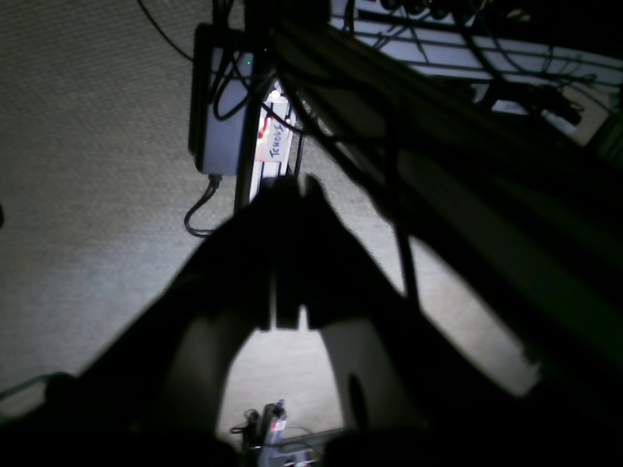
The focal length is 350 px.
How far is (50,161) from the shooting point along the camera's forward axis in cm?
59.5

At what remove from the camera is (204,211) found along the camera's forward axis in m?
0.745

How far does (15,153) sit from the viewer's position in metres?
0.572

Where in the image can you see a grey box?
(224, 106)

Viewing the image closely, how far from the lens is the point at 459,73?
0.565 meters

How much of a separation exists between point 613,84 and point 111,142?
904 mm

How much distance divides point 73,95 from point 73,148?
92 millimetres

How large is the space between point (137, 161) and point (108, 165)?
52mm

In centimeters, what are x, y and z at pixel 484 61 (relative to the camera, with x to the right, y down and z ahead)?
(26.7, -26.8, 56.5)

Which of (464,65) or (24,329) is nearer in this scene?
(464,65)

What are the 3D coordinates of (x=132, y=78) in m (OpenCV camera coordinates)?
(-0.298, -0.257, 0.568)

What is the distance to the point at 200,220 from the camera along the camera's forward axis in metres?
0.755

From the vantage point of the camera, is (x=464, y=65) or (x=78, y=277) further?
(x=78, y=277)

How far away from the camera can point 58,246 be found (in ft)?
2.247

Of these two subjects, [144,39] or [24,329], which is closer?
[144,39]

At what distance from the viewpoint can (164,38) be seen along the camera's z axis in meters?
0.555

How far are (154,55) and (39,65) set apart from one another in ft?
0.566

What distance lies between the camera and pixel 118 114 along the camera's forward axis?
0.589 m
